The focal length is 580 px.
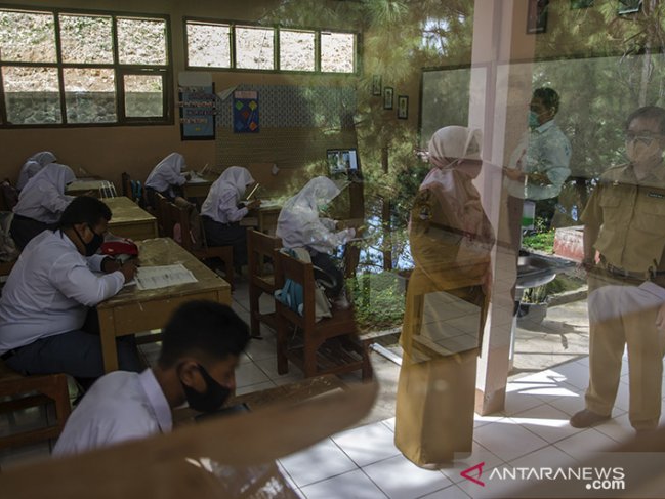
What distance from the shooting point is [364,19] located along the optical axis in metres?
3.28

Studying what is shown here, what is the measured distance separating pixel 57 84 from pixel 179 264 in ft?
10.5

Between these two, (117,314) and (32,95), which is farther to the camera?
(32,95)

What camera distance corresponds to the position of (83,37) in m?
4.55

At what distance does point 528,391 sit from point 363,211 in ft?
4.50

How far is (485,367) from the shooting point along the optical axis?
1947mm

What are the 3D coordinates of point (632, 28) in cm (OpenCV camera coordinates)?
(116, -86, 222)

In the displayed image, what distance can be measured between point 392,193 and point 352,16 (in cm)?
135

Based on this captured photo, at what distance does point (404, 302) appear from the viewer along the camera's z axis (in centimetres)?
212

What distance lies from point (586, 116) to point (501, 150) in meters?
0.65

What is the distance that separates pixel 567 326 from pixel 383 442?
1353mm

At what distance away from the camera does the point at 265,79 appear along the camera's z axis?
5.12m

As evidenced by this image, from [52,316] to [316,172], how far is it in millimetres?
2979

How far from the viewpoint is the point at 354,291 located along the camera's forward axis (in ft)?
8.66

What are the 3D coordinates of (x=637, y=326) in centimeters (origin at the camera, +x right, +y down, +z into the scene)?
(96, 24, 181)

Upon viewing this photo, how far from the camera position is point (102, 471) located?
0.70 ft

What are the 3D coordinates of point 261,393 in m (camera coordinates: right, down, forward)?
(-0.10, 0.21, 0.83)

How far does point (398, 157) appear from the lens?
114 inches

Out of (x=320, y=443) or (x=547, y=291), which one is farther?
(x=547, y=291)

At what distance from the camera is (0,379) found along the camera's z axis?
1.65m

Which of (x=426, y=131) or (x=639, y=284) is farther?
(x=426, y=131)

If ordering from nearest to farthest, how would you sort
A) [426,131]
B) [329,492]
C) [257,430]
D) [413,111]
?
[257,430]
[329,492]
[426,131]
[413,111]

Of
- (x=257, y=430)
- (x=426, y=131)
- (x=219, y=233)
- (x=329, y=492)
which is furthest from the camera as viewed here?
(x=219, y=233)
